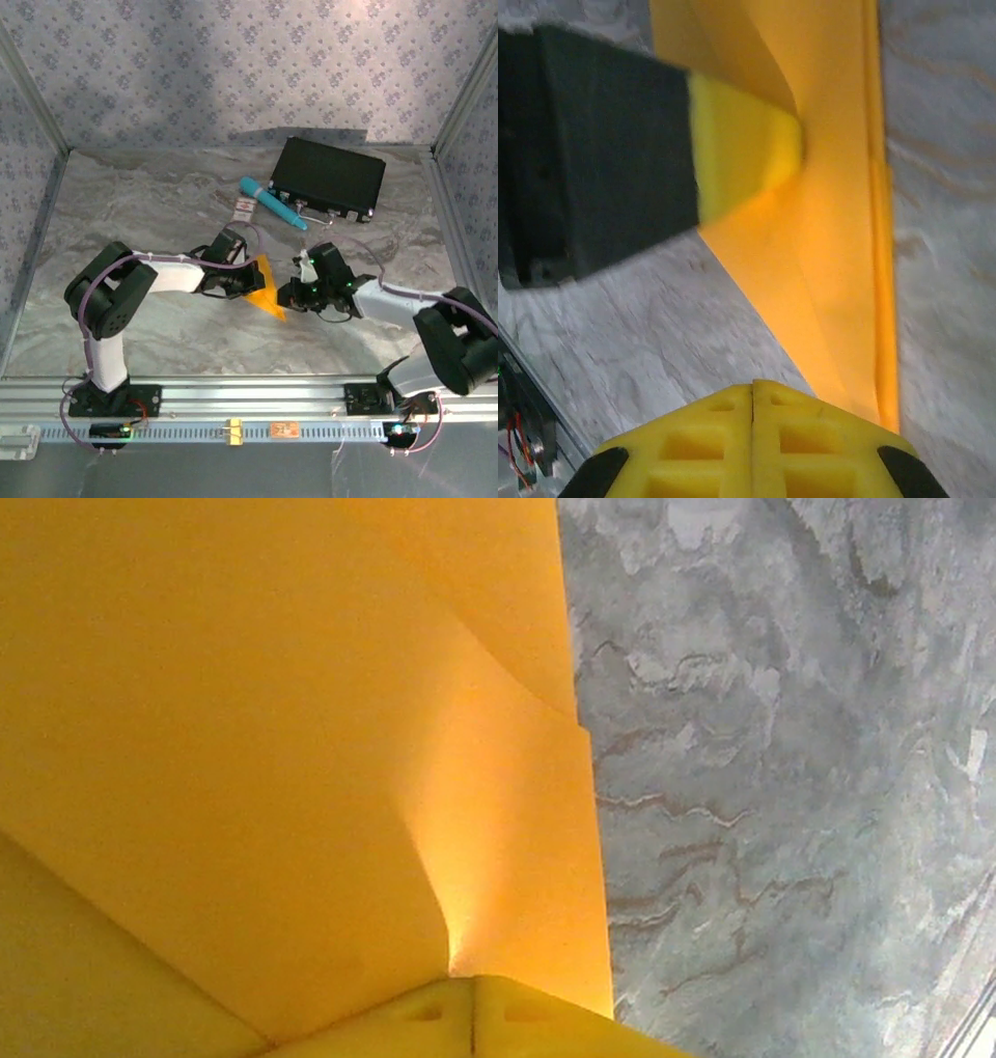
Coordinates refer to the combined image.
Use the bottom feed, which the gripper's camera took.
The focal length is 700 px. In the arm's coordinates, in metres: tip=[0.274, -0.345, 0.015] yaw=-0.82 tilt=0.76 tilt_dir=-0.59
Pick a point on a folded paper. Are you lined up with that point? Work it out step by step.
Folded paper: at (234, 646)
Spot straight below the gripper: (460, 1012)
Offset right in the image ≈ -0.028 m
Offset up in the image ≈ 0.052 m
Image right, in the arm's axes = (cos(yaw), sin(yaw)) = (cos(-0.82), sin(-0.82)) = (0.682, -0.731)
Image up, in the arm's axes = (-sin(yaw), cos(yaw)) = (0.731, 0.682)
Move = offset right × image right + offset up × image up = -0.028 × (0.682, -0.731) + 0.052 × (0.731, 0.682) = (0.019, 0.056) m
Goal = tip + move = (0.274, -0.345) + (0.019, 0.056) = (0.293, -0.289) m
Distance to move = √(0.019² + 0.056²) = 0.059 m
Lined up (within 0.02 m)? 0.059 ≥ 0.02, so no
